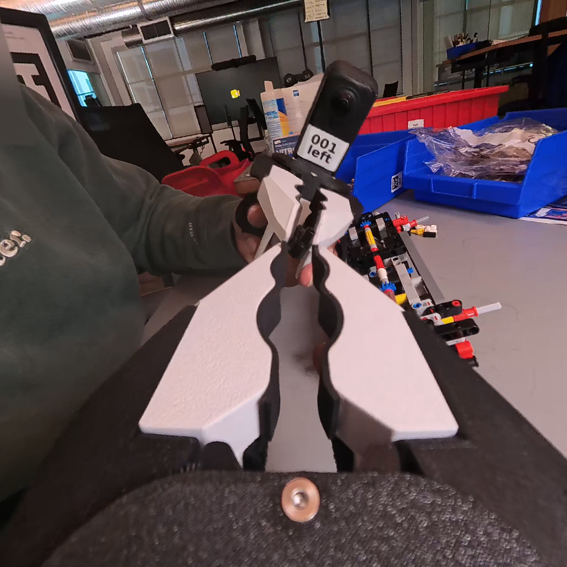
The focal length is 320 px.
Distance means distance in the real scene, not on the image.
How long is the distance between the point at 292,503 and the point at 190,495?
16mm

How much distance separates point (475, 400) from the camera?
0.067 m

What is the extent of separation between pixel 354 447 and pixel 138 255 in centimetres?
41.0

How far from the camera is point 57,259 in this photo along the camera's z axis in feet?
0.880

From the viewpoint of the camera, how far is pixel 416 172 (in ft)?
1.793

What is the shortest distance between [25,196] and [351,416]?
31.8 cm

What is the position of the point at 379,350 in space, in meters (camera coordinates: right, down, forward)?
(0.025, 0.017, 0.080)

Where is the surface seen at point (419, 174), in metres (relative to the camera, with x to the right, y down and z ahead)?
(0.231, -0.182, 0.516)

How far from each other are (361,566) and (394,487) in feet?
0.039

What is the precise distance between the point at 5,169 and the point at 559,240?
54.6cm

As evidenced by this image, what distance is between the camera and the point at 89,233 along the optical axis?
0.317 m

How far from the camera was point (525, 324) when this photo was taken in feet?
0.813

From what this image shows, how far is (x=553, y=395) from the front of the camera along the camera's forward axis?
0.630 feet

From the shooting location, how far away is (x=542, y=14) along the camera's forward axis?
3.203m

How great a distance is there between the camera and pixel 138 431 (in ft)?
0.215

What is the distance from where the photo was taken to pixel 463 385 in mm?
70

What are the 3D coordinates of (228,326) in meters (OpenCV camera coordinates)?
(-0.015, 0.012, 0.090)

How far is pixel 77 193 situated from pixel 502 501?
374 millimetres
